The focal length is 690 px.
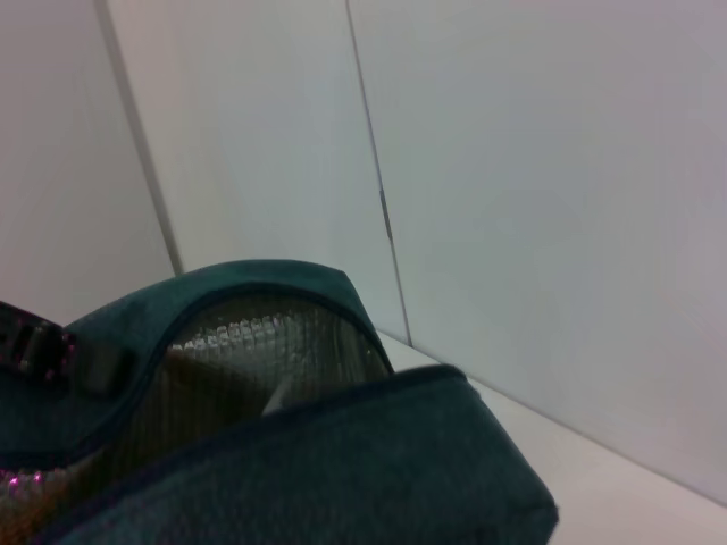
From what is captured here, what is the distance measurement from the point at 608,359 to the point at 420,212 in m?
0.181

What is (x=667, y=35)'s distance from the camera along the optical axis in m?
0.315

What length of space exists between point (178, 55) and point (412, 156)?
0.461m

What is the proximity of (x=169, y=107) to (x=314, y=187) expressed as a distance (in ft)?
1.645

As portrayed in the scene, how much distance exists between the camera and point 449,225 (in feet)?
1.645

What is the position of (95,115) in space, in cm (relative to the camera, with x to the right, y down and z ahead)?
(-50.4, -29.3, 127.2)

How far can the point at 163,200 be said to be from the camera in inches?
52.99

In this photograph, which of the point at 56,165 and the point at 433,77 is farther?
the point at 56,165

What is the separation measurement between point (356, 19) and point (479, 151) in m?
0.148

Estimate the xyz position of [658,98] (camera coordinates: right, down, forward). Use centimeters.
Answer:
(13.6, -8.4, 33.0)

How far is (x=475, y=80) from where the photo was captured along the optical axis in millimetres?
425

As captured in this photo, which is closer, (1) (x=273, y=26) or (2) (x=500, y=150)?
(2) (x=500, y=150)

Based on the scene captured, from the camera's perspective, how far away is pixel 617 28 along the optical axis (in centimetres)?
33.5

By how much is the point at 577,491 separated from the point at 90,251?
114.6 centimetres

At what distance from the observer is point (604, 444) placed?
446mm

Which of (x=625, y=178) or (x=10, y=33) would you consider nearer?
(x=625, y=178)

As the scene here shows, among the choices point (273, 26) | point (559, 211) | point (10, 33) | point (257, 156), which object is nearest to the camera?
point (559, 211)

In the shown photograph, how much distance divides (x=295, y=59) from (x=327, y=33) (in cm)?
6.6

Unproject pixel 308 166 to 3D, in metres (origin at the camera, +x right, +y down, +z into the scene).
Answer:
(-0.060, -0.104, 0.658)

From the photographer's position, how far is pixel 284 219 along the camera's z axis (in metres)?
0.752

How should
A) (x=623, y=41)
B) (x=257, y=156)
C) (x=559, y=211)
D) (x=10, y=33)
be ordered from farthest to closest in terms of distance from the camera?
(x=10, y=33)
(x=257, y=156)
(x=559, y=211)
(x=623, y=41)

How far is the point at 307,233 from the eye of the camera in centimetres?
71.7

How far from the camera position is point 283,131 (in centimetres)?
67.4
